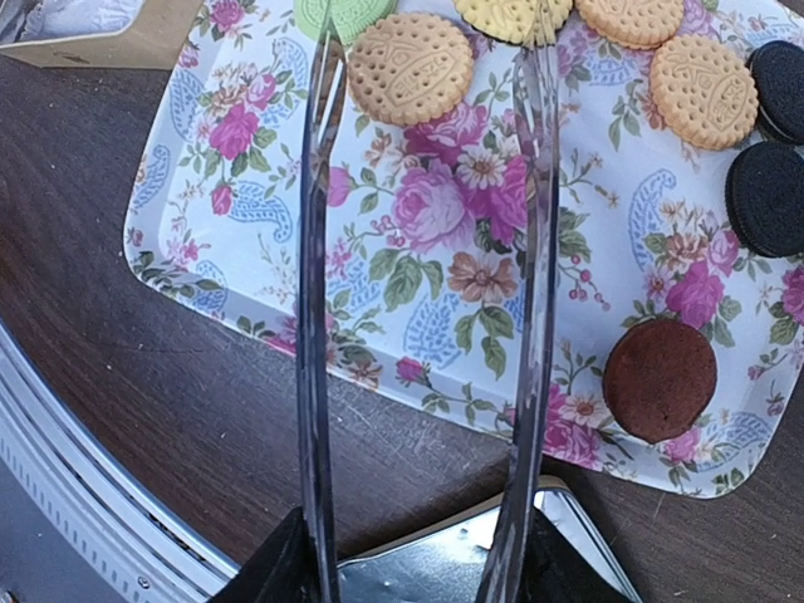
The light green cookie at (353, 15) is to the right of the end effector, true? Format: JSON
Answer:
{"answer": false}
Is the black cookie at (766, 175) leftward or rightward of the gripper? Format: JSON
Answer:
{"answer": "right"}
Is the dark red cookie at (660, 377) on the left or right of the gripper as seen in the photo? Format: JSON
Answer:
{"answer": "right"}
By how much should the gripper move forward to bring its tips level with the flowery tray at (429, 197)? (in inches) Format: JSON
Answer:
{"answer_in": 3.7}
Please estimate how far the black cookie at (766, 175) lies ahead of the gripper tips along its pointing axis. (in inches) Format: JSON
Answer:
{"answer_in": 2.5}
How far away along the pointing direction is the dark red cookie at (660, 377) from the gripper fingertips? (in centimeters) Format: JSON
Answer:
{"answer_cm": 4.4}
